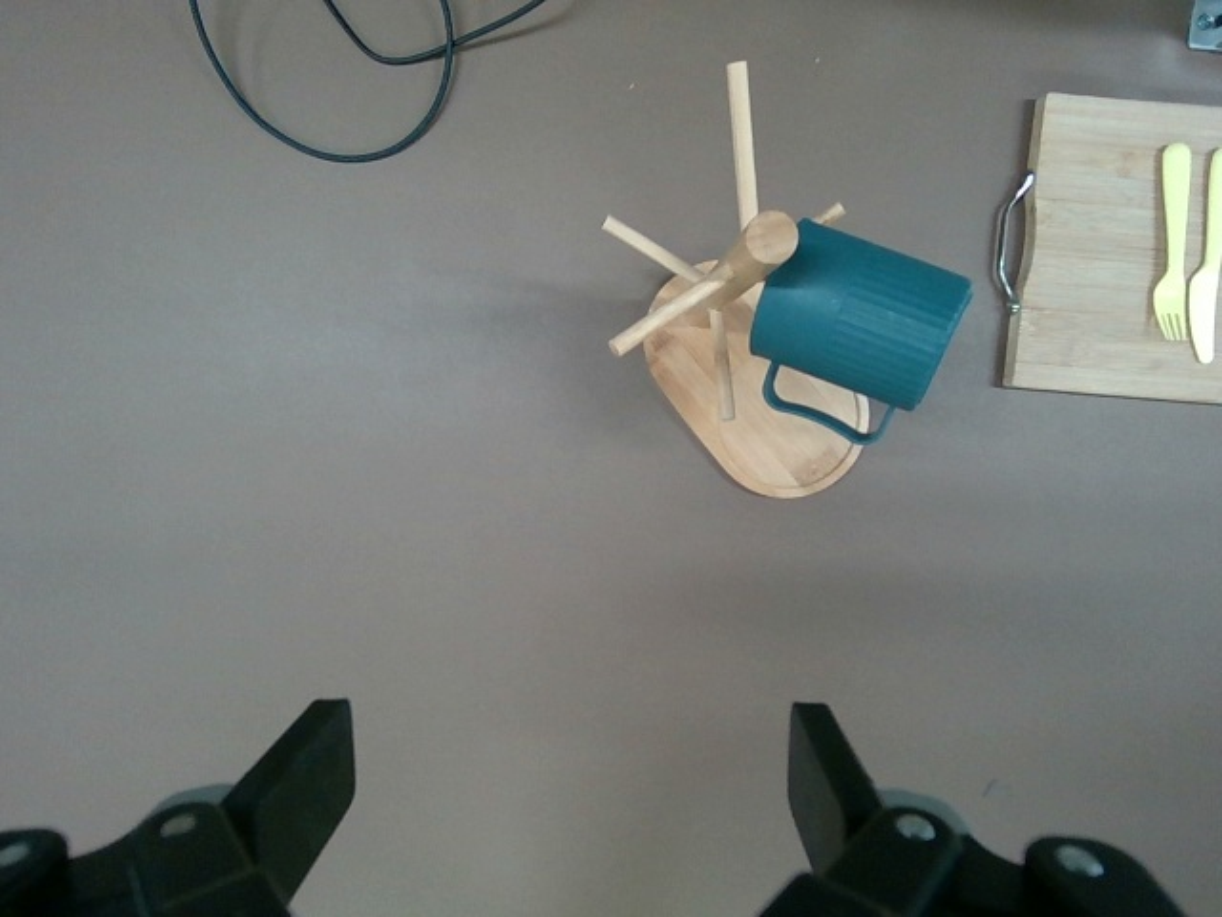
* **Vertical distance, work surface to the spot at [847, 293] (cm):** 26.0
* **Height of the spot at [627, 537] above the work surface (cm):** 0.0
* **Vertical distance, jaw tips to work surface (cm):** 47.3
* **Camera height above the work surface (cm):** 63.1
